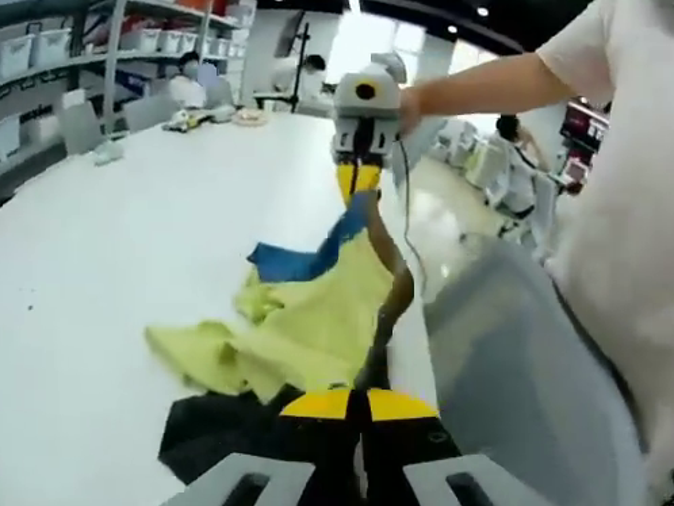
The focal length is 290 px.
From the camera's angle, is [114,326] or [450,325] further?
[450,325]

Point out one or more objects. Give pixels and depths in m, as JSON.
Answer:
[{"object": "white table", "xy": [119, 245], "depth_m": 0.401}]

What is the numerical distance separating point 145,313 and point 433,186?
388.6cm

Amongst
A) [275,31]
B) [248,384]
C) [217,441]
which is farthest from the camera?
[275,31]

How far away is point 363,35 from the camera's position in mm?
4463

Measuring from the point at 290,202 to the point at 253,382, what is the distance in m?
0.462

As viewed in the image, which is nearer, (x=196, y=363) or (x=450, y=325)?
(x=196, y=363)

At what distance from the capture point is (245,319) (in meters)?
0.341

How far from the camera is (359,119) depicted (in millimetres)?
331

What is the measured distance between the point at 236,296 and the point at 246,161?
593mm

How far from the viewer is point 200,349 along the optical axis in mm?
267

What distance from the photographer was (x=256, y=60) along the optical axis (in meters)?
4.295

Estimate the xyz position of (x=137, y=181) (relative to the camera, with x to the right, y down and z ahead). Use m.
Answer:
(-0.531, -0.189, 0.611)

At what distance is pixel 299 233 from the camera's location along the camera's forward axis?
1.766ft

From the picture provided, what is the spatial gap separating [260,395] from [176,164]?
2.492 ft

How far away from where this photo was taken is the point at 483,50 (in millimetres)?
4336

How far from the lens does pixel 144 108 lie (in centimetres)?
110.7

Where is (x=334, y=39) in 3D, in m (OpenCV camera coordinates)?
(-0.110, -4.176, 4.507)
